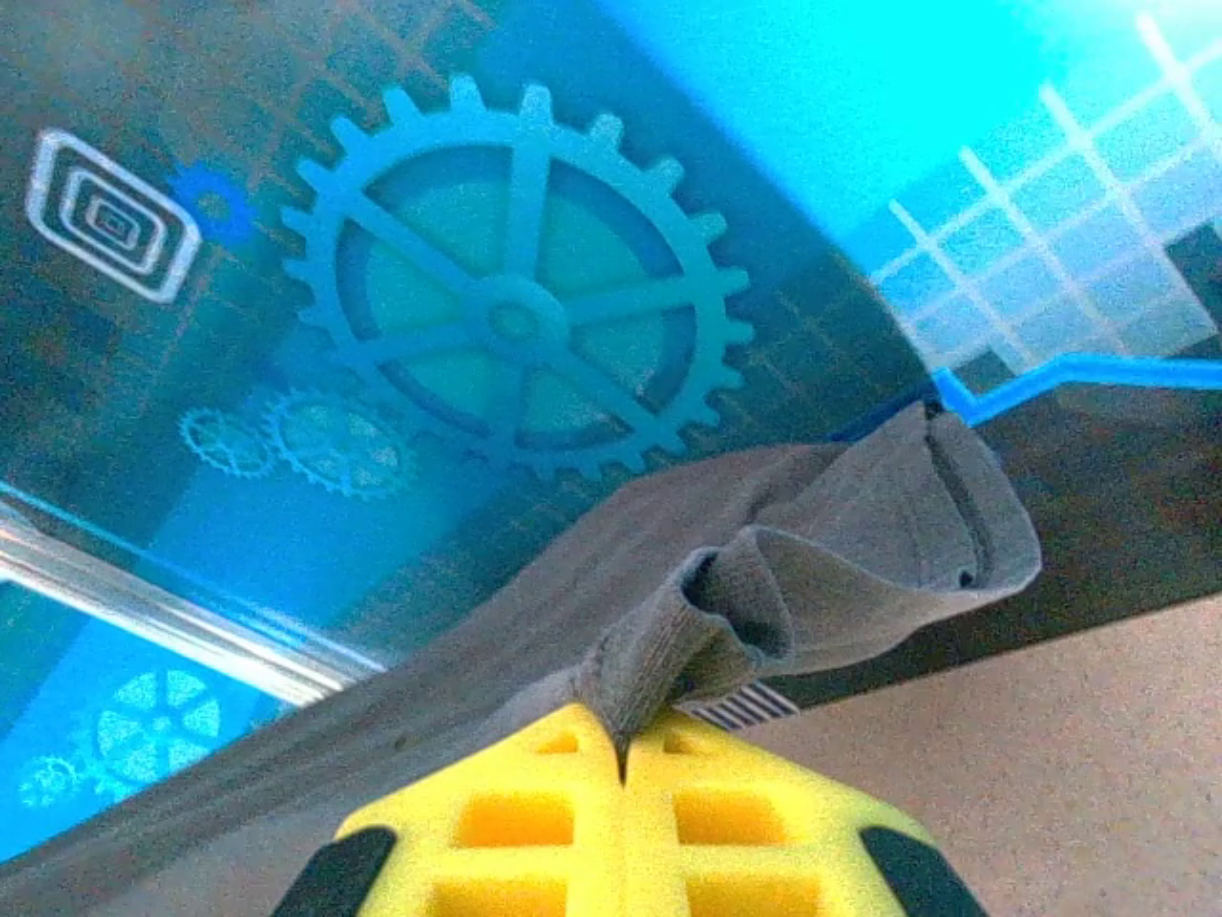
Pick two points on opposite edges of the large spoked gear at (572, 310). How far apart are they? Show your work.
Actual size: about 26.4 cm
Edges: (344, 150), (716, 411)
Apparent size = sqrt((716 - 344)^2 + (411 - 150)^2) = 454 px
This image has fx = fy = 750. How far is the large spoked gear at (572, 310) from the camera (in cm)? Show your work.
Depth = focal length * actual size / apparent size = 750 * 26.4 / 454 = 43.6 cm
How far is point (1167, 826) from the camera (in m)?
0.475
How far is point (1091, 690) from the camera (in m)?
0.555
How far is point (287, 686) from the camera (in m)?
0.866
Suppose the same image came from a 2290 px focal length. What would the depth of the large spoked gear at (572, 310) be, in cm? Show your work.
Depth = focal length * actual size / apparent size = 2290 * 26.4 / 454 = 133.2 cm
